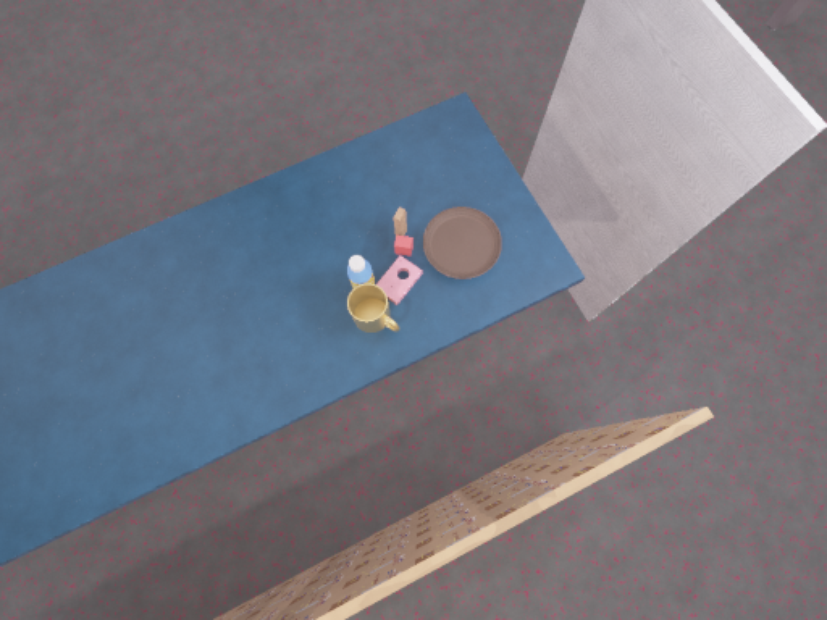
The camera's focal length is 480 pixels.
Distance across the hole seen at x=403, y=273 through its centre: 2.7 cm
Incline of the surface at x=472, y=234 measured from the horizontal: 0 deg
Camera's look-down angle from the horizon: 73 deg
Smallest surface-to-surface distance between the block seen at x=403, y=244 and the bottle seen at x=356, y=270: 7.5 cm
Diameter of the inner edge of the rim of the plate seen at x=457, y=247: 16.7 cm
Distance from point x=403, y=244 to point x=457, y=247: 12.5 cm
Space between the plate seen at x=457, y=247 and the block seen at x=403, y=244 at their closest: 2.2 cm
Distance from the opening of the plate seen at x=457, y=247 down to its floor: 1.3 cm
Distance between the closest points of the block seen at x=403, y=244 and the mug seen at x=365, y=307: 10.9 cm
